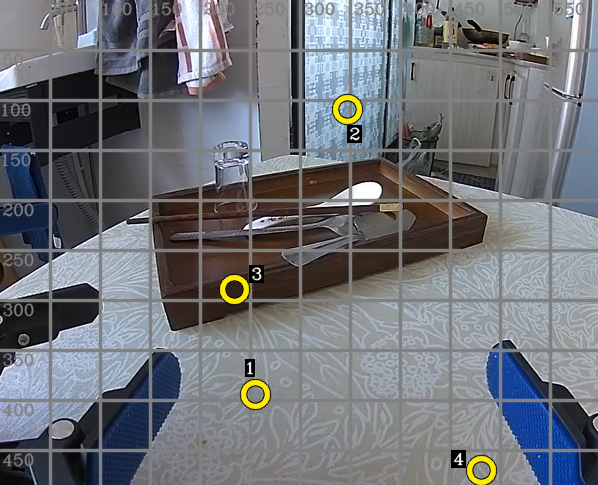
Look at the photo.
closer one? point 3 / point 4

point 4

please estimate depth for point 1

approximately 19.6 cm

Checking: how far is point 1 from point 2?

approximately 129.2 cm

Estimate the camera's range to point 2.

approximately 133.7 cm

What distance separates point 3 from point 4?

approximately 18.3 cm

